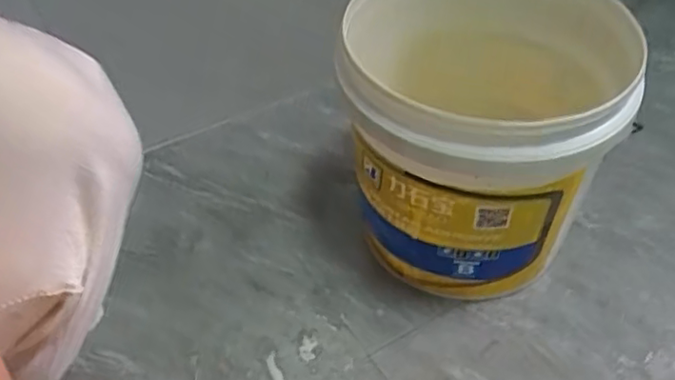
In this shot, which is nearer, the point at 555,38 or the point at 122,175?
the point at 122,175

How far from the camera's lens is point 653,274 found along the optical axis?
64.4 centimetres

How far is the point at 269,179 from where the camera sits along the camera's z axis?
758 mm

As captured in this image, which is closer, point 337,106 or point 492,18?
point 492,18

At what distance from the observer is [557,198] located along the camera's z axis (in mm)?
529

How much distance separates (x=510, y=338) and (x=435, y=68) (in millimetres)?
322

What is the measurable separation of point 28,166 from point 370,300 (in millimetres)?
420

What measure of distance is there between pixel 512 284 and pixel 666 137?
353mm

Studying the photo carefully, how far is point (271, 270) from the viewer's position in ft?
2.228

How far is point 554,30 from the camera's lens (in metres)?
0.622

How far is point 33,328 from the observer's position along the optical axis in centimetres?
29.5

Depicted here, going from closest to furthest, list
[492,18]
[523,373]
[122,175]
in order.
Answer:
[122,175] → [523,373] → [492,18]

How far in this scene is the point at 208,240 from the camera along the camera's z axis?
708mm

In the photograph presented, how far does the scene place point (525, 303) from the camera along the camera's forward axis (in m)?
0.631

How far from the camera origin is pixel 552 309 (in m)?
0.630

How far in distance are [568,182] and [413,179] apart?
0.427 ft

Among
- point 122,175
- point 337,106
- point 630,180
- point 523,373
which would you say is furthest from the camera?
point 337,106

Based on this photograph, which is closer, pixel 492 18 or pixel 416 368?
pixel 416 368

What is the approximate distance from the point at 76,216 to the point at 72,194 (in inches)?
0.41

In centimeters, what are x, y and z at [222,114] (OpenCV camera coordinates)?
(-13.6, -8.9, 78.6)

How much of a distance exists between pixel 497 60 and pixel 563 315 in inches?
11.25

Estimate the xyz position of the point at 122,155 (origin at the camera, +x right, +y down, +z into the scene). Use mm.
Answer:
(-98, -15, 303)

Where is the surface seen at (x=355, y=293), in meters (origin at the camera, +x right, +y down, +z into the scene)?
(0.019, 0.106, 0.643)
